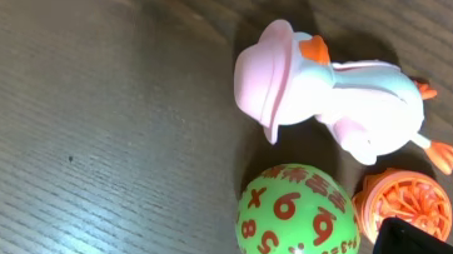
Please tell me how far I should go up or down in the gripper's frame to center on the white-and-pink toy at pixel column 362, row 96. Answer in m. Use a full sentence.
The up/down offset of the white-and-pink toy at pixel column 362, row 96 from the tool axis, in the gripper's frame, is 0.024 m down.

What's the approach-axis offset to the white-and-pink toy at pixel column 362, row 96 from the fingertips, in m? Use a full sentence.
In the gripper's forward direction, the gap from the tips to the white-and-pink toy at pixel column 362, row 96 measures 0.124 m.

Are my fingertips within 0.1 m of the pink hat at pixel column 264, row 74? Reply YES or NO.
NO

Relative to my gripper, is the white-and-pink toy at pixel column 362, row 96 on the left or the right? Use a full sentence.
For alignment with the white-and-pink toy at pixel column 362, row 96, the direction of travel is right.

